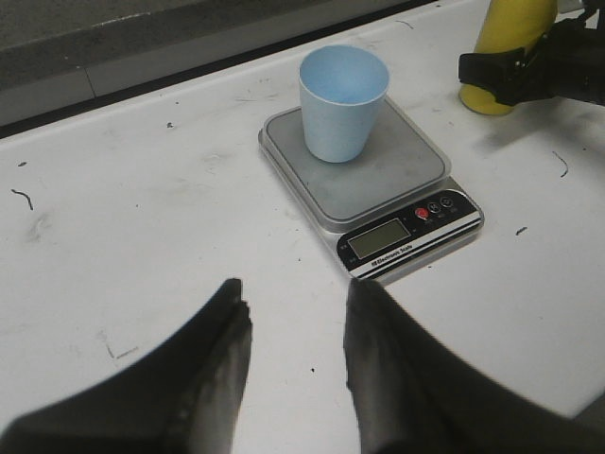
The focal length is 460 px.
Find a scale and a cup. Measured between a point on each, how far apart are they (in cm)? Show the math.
Scale: pixel (389, 212), depth ≈ 42.1 cm
Cup: pixel (343, 79), depth ≈ 42.1 cm
Difference across the image ≈ 12.7 cm
Depth difference = 42.1 − 42.1 = 0.0 cm
Total distance = √(difference across the image² + depth difference²) = √(12.7² + 0.0²) = 12.7 cm
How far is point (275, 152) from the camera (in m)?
0.444
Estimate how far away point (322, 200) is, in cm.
41.0
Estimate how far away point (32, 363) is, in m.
0.352
